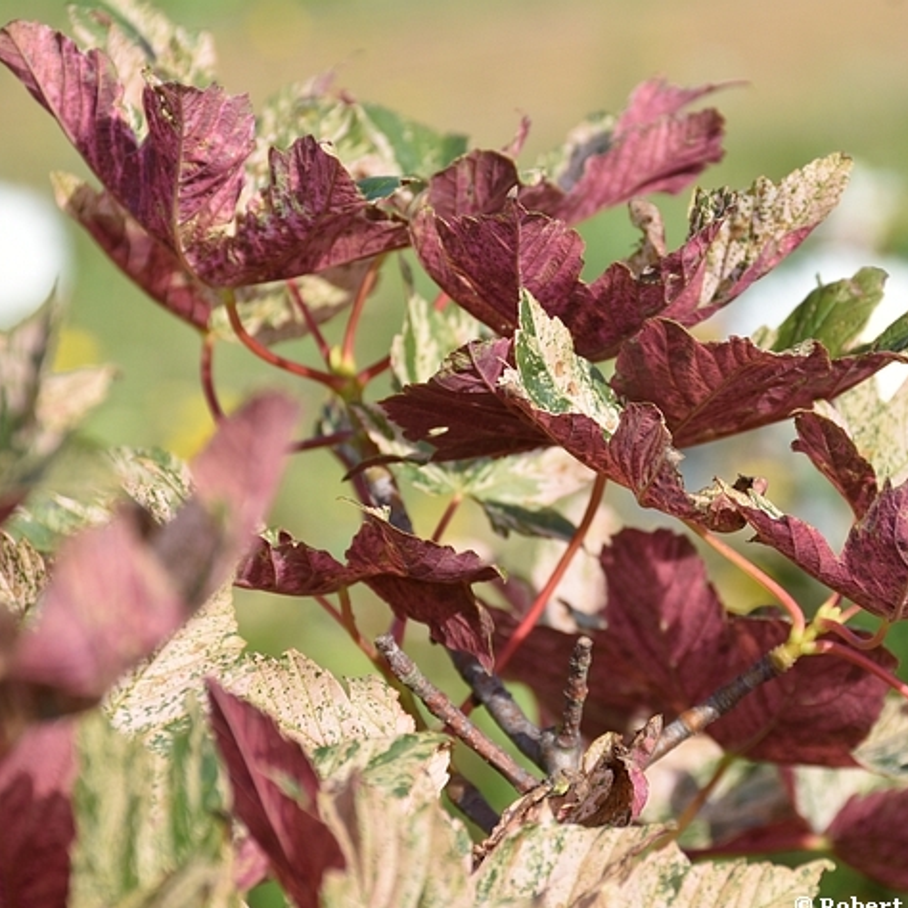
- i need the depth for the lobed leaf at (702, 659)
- The depth is 0.658 meters.
